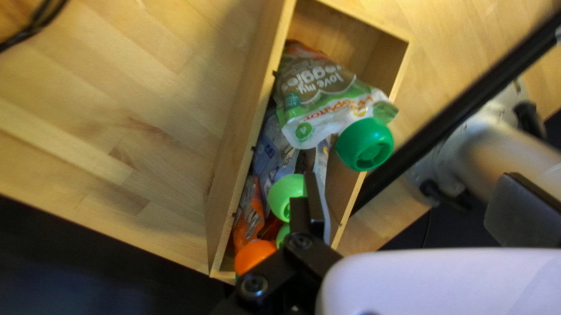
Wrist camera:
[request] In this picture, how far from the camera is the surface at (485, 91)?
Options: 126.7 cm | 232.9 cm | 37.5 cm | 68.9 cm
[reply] 37.5 cm
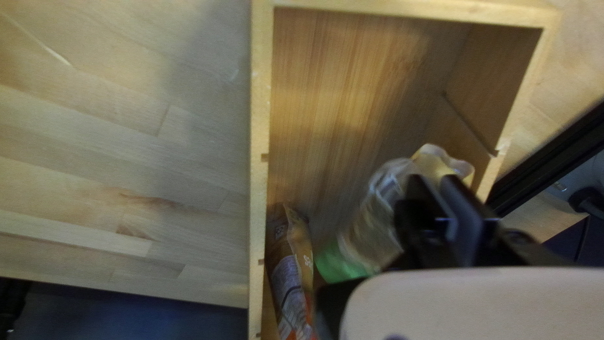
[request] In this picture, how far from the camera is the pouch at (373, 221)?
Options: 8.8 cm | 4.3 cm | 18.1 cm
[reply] 18.1 cm
